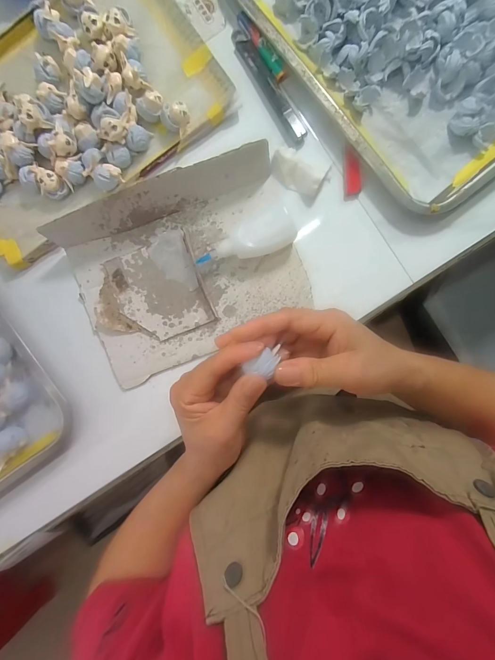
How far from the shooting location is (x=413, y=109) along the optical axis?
1.049 feet

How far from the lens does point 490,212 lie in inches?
12.70

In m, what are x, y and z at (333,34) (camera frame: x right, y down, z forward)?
(0.085, -0.294, 0.307)

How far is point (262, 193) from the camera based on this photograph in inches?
13.04

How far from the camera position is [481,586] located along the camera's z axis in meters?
0.16

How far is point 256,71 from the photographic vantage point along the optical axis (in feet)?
1.08

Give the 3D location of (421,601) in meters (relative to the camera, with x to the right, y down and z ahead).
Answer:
(0.095, 0.148, 0.168)

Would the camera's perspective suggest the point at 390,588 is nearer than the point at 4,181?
Yes

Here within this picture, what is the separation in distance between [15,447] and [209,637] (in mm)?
282

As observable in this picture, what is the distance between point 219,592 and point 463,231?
38.8 centimetres

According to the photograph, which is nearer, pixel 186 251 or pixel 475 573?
pixel 475 573

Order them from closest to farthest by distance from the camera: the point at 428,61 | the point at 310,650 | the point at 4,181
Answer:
the point at 310,650, the point at 428,61, the point at 4,181

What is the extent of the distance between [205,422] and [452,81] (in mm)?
403

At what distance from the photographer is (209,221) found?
333mm

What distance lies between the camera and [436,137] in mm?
320

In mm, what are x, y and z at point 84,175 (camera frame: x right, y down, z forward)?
(-172, -163, 325)

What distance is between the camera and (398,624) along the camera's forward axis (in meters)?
0.16

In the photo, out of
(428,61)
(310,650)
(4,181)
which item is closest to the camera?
(310,650)

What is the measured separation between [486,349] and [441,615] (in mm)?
751

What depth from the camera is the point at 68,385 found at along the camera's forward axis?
34.0cm

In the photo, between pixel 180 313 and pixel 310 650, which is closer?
pixel 310 650

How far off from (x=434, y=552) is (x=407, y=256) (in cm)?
26.4

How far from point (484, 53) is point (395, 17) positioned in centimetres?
9.5
